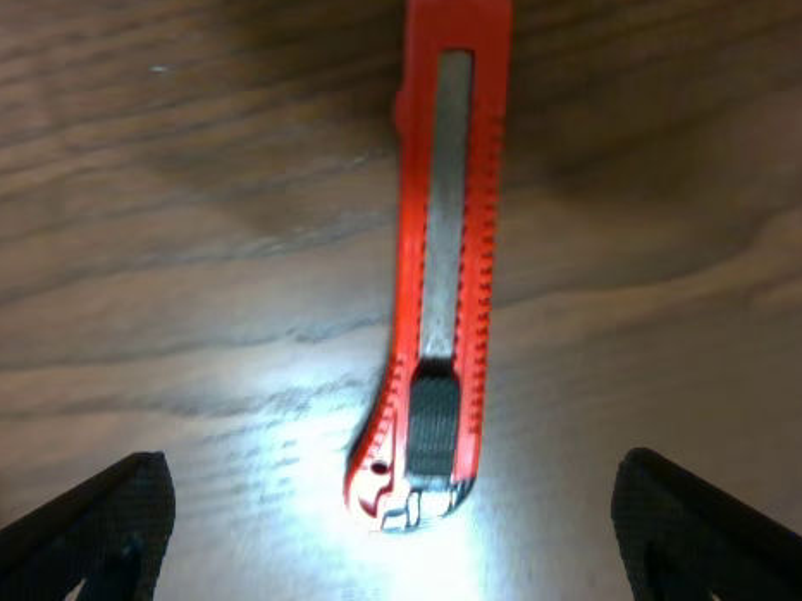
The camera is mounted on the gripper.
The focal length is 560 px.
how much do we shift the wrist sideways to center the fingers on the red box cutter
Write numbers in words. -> Seven millimetres right.
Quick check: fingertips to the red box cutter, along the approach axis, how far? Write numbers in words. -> Forty-nine millimetres.
